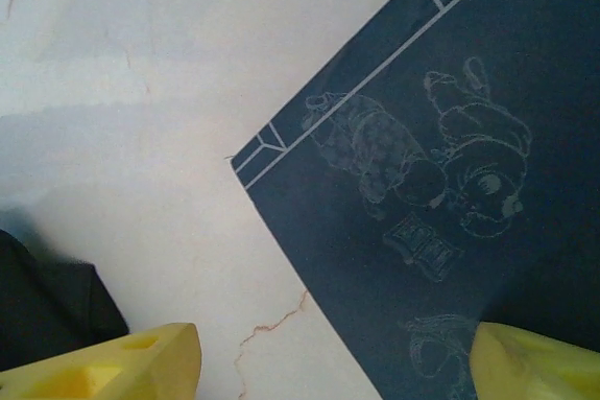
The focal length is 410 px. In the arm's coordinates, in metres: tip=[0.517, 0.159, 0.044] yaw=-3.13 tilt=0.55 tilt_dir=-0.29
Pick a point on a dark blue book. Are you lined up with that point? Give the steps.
Dark blue book: pixel (470, 156)
Where the gripper would land: (370, 308)
Gap right in the picture ≈ 0.022 m
Gap up in the picture ≈ 0.044 m
Picture right, in the arm's axes = (cos(yaw), sin(yaw)) = (cos(-3.13), sin(-3.13)) = (-1.000, -0.012)
Picture up, in the arm's axes = (-sin(yaw), cos(yaw)) = (0.012, -1.000)
Move = gap right * picture right + gap up * picture up = 0.022 * (-1.000, -0.012) + 0.044 * (0.012, -1.000) = (-0.021, -0.044) m
Target = tip + move = (0.517, 0.159) + (-0.021, -0.044) = (0.496, 0.115) m
Distance to move = sqrt((-0.021)^2 + (-0.044)^2) = 0.049 m
Lined up (within 0.02 m)? 0.049 >= 0.02, so no
